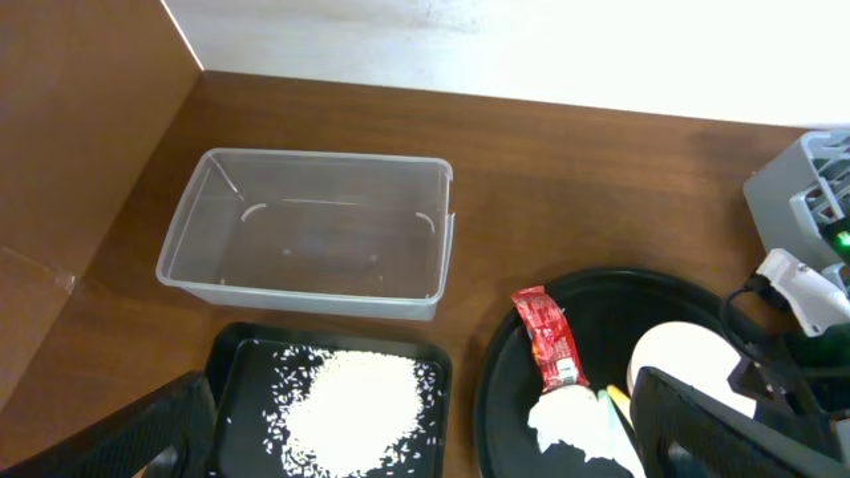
> Relative to my gripper, is the red sauce packet on the left or the right?
right
> Would the red sauce packet remain out ahead of the end effector after it moves 71 cm forward? Answer yes or no.
No.
